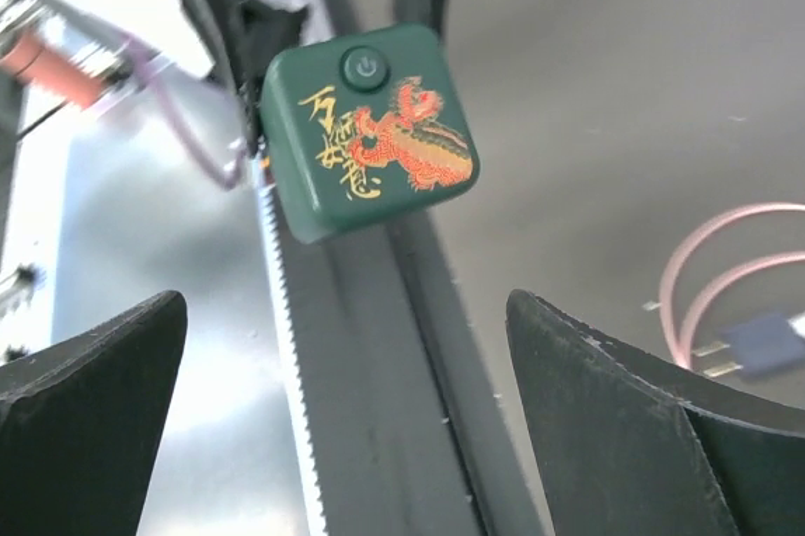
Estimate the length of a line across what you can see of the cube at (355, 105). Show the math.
Actual size ≈ 5.5 cm
Edges: (334, 39), (390, 214)
Size in pixels = √((390 - 334)² + (214 - 39)²) = 184 px
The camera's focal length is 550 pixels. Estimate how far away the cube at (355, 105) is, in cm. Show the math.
Depth = focal length · actual size / size in pixels = 550 · 5.5 / 184 = 16.4 cm
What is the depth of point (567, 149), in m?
0.428
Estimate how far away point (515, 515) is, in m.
0.355
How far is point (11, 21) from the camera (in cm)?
119.0
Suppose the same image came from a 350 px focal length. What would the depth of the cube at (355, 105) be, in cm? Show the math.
Depth = focal length · actual size / size in pixels = 350 · 5.5 / 184 = 10.5 cm
